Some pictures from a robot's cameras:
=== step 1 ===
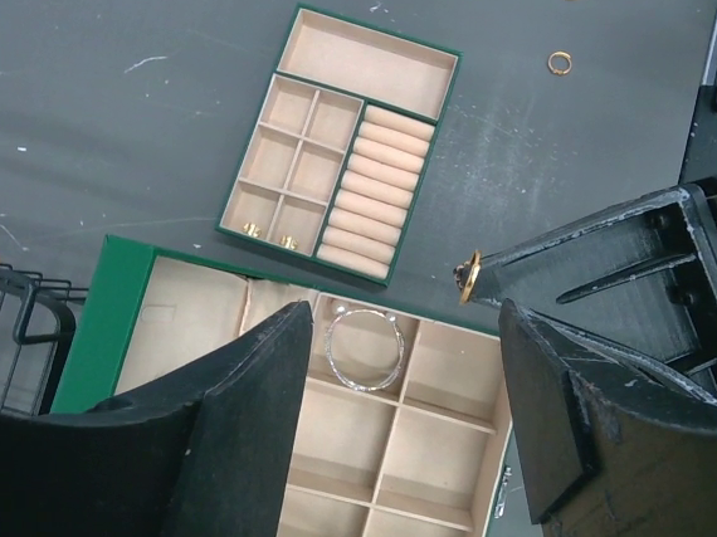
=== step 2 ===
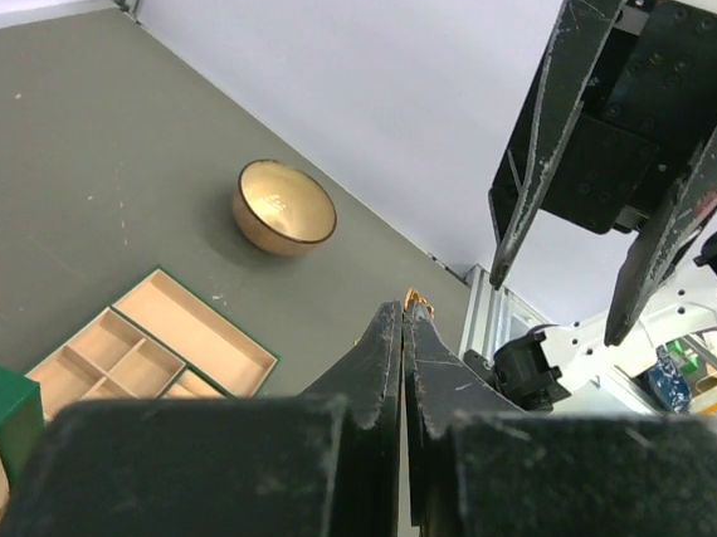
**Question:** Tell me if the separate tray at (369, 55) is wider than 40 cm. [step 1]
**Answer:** No.

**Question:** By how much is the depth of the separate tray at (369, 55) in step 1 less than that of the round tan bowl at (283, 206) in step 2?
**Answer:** 20 cm.

